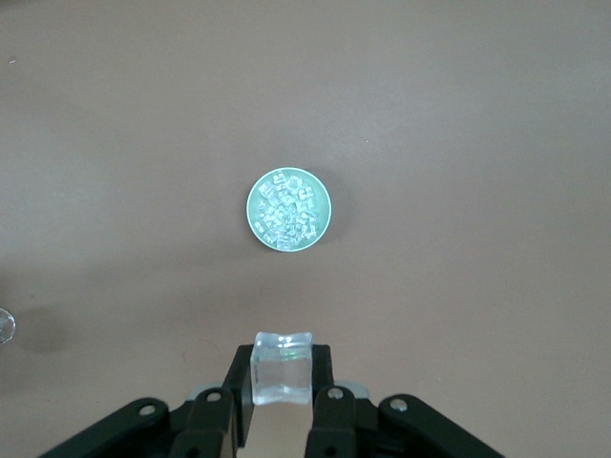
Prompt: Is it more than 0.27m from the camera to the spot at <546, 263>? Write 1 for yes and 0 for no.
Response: 1

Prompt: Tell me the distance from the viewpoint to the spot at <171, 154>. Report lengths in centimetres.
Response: About 61.9cm.

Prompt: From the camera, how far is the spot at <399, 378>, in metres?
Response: Around 0.685m.

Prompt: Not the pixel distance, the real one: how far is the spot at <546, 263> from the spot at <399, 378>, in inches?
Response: Around 13.3in, point to point.

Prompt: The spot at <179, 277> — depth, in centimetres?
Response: About 65.0cm.

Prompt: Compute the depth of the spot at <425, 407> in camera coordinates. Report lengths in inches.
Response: Depth: 4.2in.

